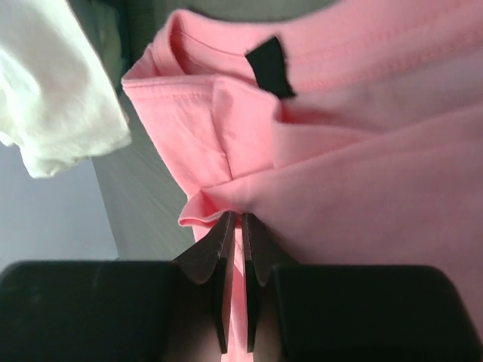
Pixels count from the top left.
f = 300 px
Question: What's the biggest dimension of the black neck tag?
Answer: 2.2 cm

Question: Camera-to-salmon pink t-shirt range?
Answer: 9.3 cm

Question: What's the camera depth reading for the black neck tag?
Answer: 11.0 cm

